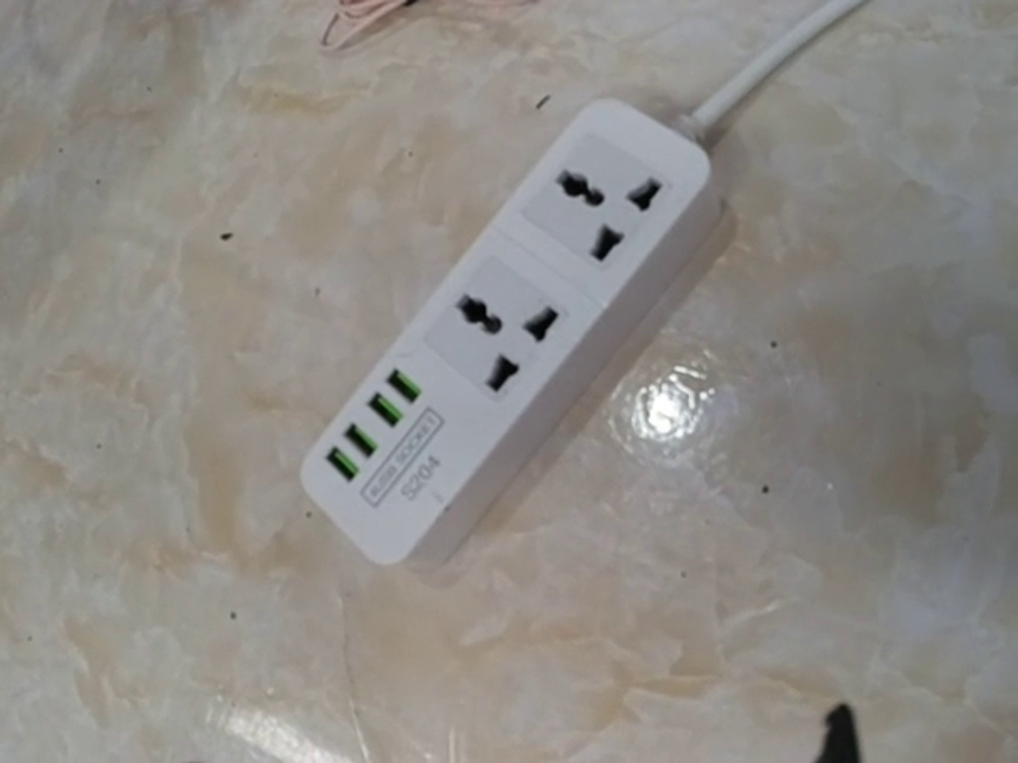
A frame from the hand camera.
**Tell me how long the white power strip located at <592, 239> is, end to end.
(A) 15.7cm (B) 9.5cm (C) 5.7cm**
(A) 15.7cm

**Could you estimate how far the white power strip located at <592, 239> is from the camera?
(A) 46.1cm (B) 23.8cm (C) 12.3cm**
(B) 23.8cm

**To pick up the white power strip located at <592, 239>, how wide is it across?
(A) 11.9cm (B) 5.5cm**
(B) 5.5cm

